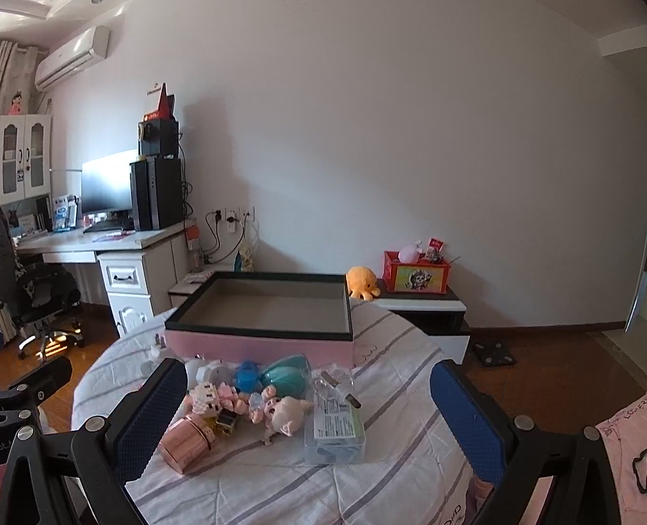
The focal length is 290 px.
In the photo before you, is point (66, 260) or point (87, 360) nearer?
point (66, 260)

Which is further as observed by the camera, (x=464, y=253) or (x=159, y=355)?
(x=464, y=253)

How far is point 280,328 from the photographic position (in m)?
0.49

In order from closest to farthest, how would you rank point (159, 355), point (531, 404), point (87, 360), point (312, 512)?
1. point (312, 512)
2. point (159, 355)
3. point (531, 404)
4. point (87, 360)

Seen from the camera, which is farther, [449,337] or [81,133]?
[81,133]

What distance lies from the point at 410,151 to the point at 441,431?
147.1 cm

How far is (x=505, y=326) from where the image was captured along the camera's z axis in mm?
1714

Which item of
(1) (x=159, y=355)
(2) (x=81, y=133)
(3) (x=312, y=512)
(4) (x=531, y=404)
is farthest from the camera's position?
(2) (x=81, y=133)

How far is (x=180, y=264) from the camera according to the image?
1436mm

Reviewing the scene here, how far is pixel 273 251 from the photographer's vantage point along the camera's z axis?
1633mm

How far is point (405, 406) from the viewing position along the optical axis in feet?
1.02

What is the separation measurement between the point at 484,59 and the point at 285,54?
1207mm

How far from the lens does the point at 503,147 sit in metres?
1.41

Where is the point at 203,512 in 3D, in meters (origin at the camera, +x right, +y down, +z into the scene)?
(-0.100, 0.214, 0.164)

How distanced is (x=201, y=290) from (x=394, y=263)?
3.512ft

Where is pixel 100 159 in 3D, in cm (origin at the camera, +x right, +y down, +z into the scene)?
(-138.0, -67.6, 134.7)

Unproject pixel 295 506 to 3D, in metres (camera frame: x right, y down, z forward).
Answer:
(-0.021, 0.209, 0.184)

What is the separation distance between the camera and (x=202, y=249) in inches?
63.68

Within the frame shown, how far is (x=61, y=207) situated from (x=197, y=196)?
4.240ft

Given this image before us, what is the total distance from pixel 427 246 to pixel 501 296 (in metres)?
0.66

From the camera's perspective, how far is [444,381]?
9.5cm

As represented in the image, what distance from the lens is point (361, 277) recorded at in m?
1.36

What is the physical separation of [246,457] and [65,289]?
1.90m
